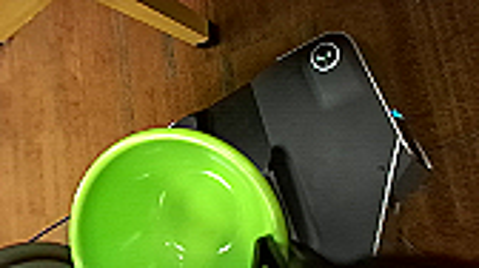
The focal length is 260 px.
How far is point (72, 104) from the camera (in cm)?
152.4
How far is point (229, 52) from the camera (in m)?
0.944
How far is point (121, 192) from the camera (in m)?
0.155
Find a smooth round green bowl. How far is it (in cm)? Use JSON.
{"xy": [175, 206], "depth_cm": 16.5}
